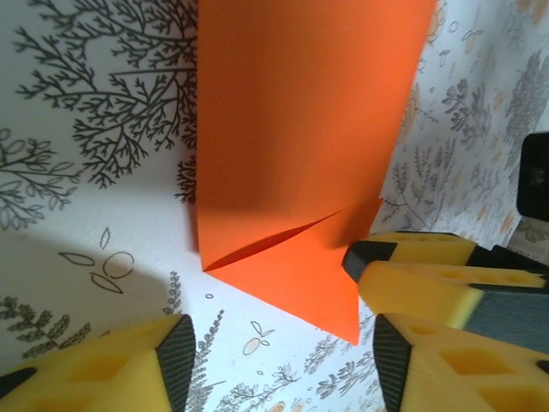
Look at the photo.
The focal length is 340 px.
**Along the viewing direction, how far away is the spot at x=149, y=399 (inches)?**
2.6 inches

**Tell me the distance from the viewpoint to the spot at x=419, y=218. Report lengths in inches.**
8.4 inches

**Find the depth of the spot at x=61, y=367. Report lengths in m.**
0.065 meters

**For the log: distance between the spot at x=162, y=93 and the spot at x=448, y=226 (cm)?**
25.7 centimeters

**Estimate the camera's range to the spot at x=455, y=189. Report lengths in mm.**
245 millimeters

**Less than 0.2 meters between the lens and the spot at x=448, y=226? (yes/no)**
no

